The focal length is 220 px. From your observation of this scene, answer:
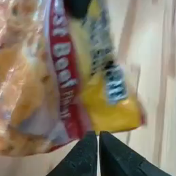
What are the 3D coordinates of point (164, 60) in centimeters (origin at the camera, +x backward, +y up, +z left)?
(-36.4, 4.4, -12.2)

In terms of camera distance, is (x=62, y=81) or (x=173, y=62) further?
(x=173, y=62)

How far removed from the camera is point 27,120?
11.2 centimetres

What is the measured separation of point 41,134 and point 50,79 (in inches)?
1.20

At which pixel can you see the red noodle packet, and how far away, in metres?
(37, 79), 0.110 metres

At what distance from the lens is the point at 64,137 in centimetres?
13.0

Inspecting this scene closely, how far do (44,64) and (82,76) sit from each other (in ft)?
0.09

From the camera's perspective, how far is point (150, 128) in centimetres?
29.1

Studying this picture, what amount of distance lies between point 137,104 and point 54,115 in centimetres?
5.4

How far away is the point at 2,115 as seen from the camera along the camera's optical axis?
0.11 m

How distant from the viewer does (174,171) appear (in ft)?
0.87

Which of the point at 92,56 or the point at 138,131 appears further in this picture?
the point at 138,131

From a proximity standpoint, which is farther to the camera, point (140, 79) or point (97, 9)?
point (140, 79)

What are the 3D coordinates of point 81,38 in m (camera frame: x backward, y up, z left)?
(-0.121, 0.027, 0.004)

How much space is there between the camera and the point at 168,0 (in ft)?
1.49

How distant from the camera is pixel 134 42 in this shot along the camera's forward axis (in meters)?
0.37

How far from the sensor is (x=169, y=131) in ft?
0.96

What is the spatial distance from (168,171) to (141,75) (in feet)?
0.47
